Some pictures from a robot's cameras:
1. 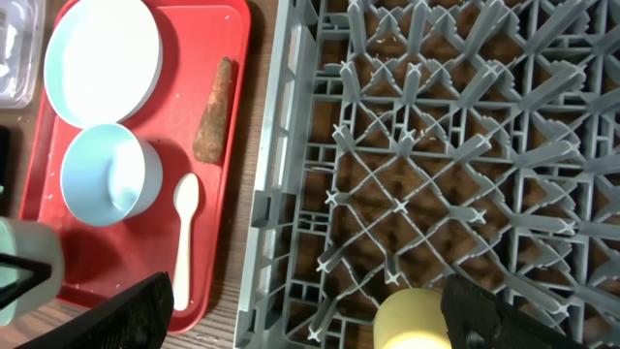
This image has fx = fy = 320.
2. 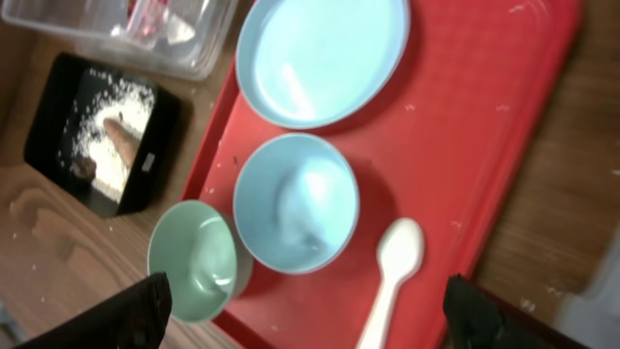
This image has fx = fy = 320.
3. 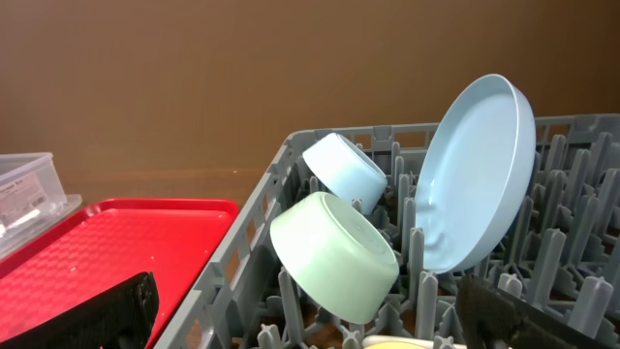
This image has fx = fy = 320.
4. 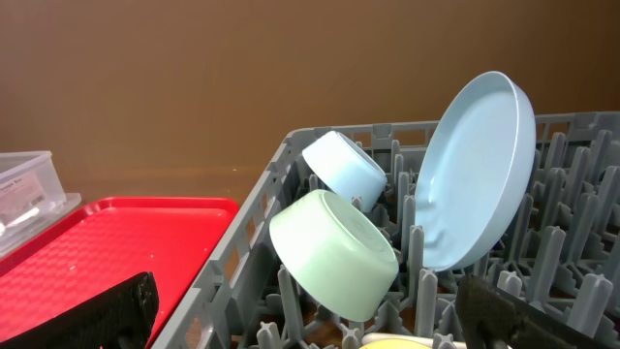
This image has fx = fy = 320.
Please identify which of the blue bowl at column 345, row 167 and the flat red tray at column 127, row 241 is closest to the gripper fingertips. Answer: The blue bowl
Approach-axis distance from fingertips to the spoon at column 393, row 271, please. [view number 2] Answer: Roughly 0.134 m
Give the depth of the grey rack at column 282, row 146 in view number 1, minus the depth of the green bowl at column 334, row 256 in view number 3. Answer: 0.059 m
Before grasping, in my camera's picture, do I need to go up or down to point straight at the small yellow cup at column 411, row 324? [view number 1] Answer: Down
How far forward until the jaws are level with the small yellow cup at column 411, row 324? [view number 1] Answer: Roughly 0.073 m
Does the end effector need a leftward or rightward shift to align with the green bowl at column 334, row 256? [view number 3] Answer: Right
